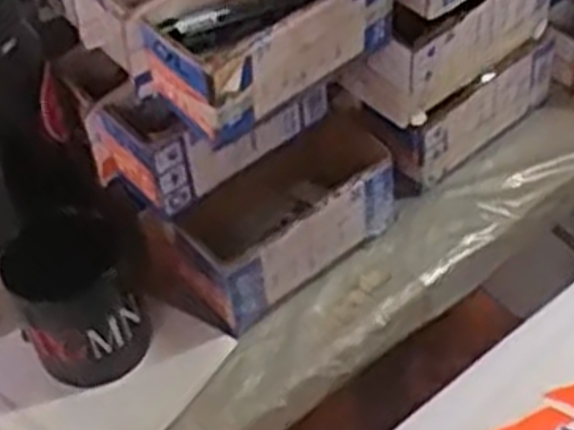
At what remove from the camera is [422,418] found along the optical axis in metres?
0.56

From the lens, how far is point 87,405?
0.73 m

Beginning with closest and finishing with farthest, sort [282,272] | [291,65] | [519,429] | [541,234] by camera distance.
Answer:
[519,429] → [291,65] → [282,272] → [541,234]

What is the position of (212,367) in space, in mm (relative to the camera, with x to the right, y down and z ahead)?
(-51, 106, 734)

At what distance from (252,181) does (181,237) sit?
0.273ft

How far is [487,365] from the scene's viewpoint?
0.57 metres

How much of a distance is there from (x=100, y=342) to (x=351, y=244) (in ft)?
0.65

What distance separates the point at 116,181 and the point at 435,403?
1.004 feet

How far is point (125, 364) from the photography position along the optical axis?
738 mm

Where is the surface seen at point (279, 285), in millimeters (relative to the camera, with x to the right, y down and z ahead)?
(-5, 50, 747)

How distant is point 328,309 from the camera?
2.489 feet

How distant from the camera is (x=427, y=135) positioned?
2.570ft

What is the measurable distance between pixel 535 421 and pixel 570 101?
406mm

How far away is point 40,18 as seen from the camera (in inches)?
29.00

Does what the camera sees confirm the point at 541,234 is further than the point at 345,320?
Yes

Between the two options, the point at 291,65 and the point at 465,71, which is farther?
the point at 465,71

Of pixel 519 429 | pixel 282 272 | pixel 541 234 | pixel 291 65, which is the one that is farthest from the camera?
pixel 541 234

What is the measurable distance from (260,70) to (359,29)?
0.280 feet

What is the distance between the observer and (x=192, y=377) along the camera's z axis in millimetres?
732

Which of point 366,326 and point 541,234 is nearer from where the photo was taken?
point 366,326

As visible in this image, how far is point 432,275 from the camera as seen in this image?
77.9 centimetres

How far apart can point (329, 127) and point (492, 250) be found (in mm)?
156

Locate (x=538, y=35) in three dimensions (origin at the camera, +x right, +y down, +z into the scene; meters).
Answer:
(0.196, -0.140, 0.818)
